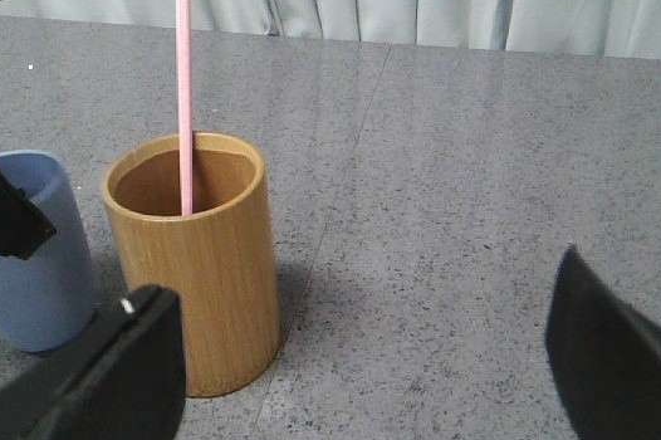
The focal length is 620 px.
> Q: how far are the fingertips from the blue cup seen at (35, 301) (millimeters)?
~304 mm
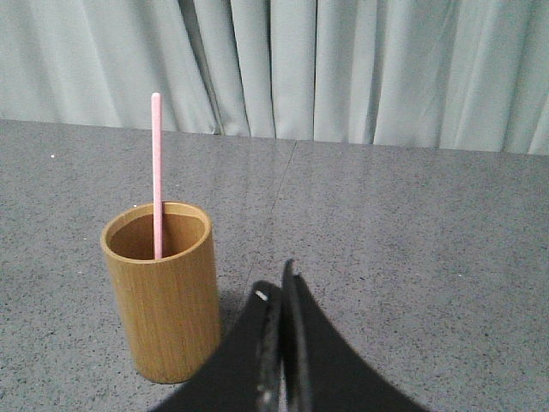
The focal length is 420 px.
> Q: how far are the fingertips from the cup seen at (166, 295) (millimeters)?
~210 mm
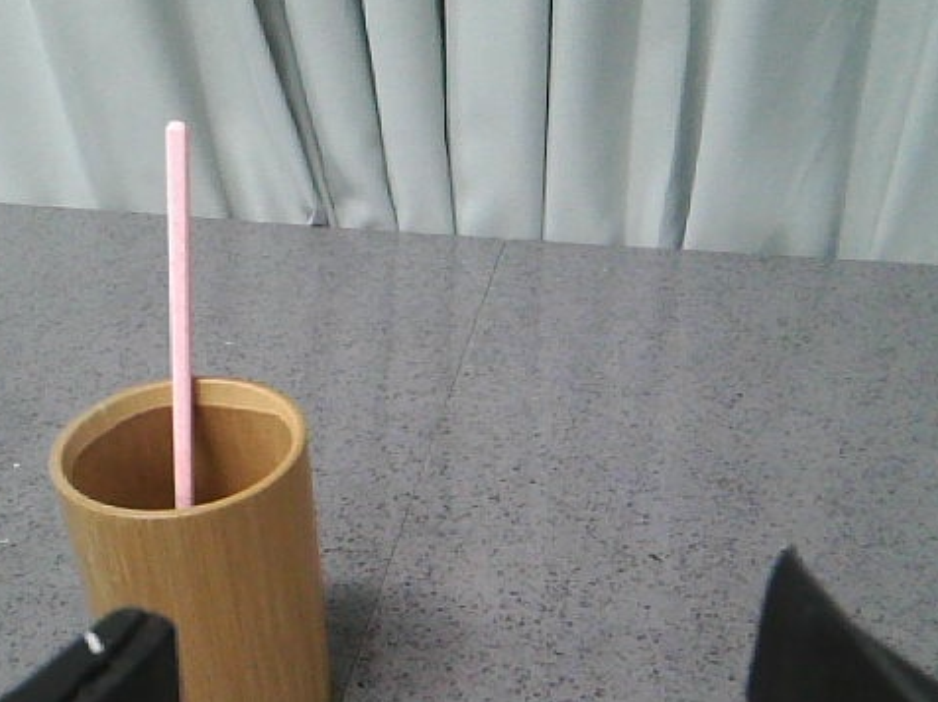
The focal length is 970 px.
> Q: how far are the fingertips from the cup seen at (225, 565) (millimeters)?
~200 mm
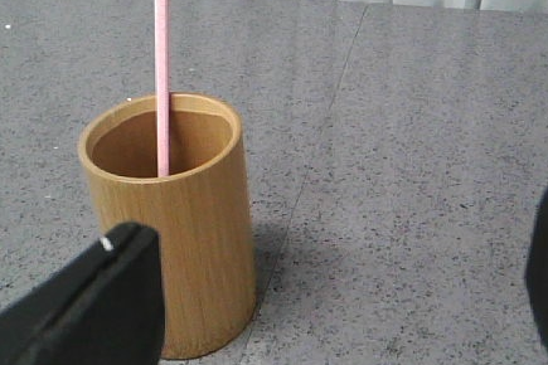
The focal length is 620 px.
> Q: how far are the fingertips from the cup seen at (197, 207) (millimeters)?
~202 mm
